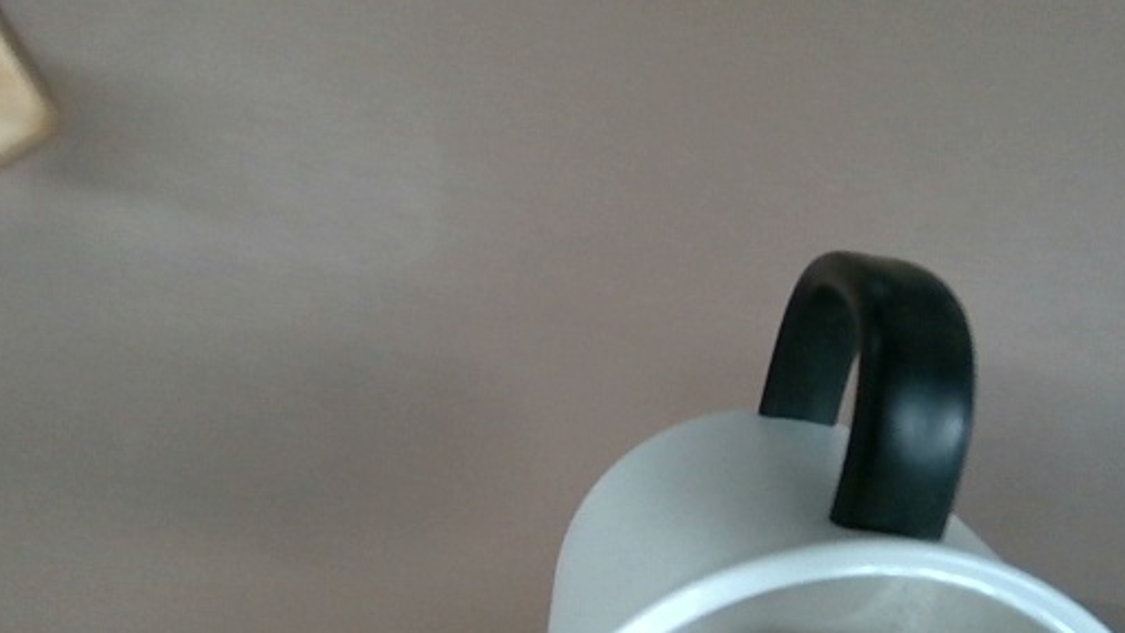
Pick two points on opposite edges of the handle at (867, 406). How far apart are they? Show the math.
True size ~ 3.9 cm
Edges: (841, 525), (900, 261)
Size in the image = sqrt((900 - 841)**2 + (525 - 261)**2) = 271 px
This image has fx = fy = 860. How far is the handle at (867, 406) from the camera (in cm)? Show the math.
Distance = focal length * true size / size in the image = 860 * 3.9 / 271 = 12.4 cm
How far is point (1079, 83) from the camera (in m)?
0.41
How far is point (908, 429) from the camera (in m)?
0.11
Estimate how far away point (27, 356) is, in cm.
42.8
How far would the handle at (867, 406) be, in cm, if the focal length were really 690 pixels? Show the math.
Distance = focal length * true size / size in the image = 690 * 3.9 / 271 = 9.9 cm
